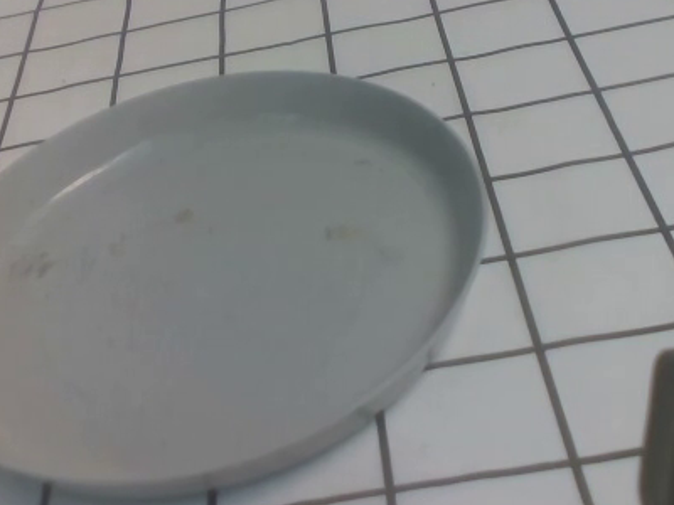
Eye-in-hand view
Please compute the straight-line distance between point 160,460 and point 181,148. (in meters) 0.148 m
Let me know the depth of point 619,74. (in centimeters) 39.0 cm
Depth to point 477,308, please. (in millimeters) 313 mm
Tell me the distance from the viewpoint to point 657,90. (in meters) 0.378 m
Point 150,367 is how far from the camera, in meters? 0.318 m
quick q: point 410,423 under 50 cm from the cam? Yep
